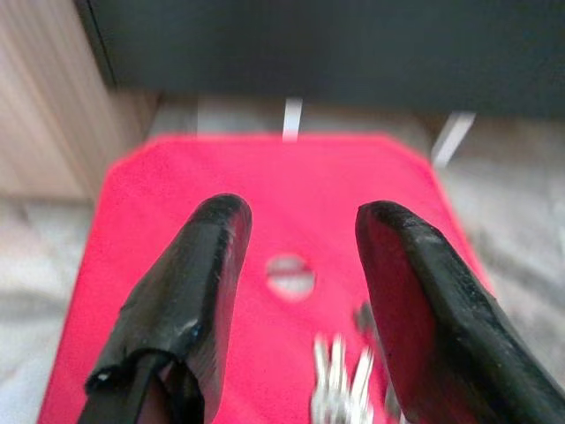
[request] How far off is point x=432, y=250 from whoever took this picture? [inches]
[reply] roughly 2.6 inches
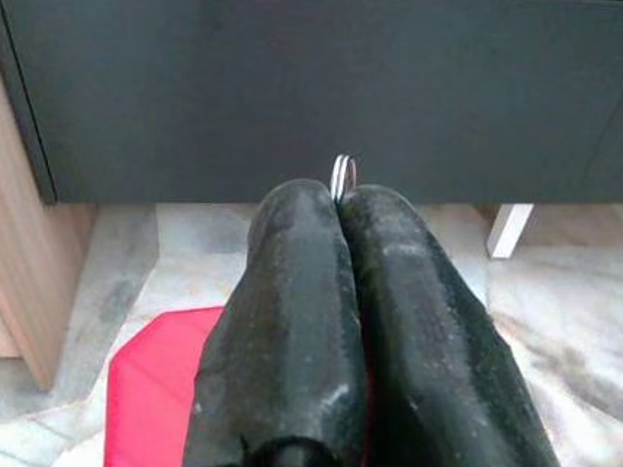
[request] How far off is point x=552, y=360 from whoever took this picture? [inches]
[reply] roughly 39.3 inches
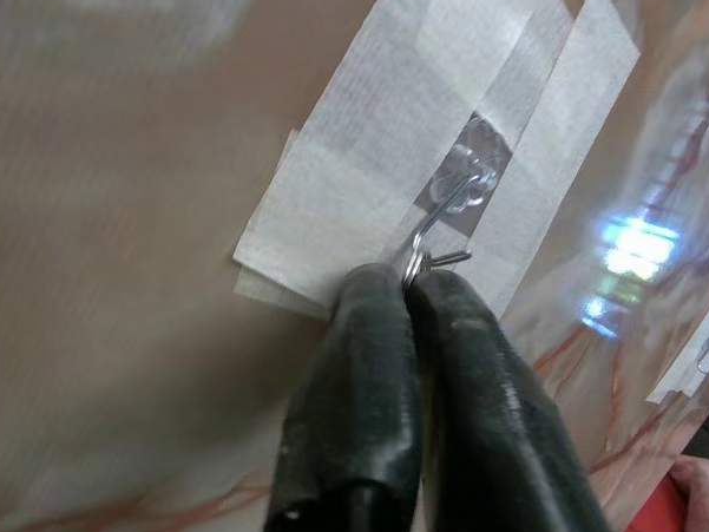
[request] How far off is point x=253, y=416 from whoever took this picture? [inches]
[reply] roughly 4.4 inches
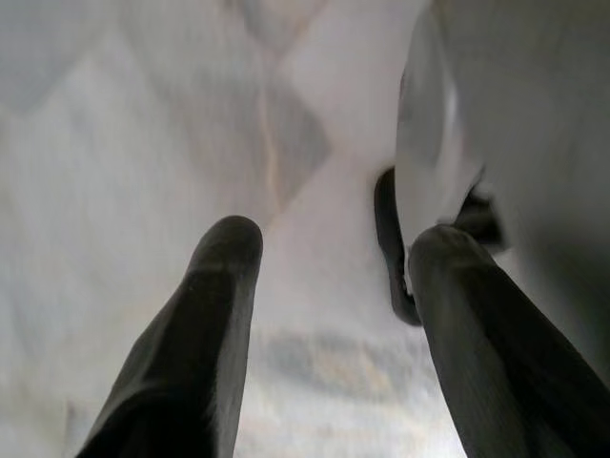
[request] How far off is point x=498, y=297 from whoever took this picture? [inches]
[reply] roughly 2.7 inches
